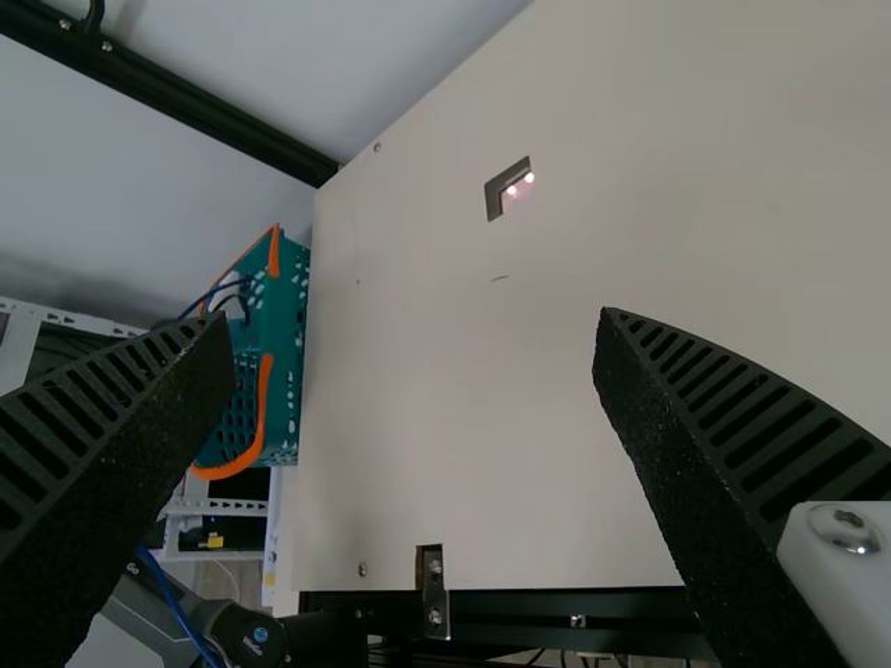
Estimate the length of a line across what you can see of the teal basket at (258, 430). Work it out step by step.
Actual span ≈ 36.2 cm
Opposite edges: (243, 470), (282, 234)
Span in the image = √((282 − 243)² + (470 − 234)²) = 239 px
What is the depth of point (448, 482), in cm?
53.0
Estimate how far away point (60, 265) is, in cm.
117.2
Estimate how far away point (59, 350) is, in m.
1.162
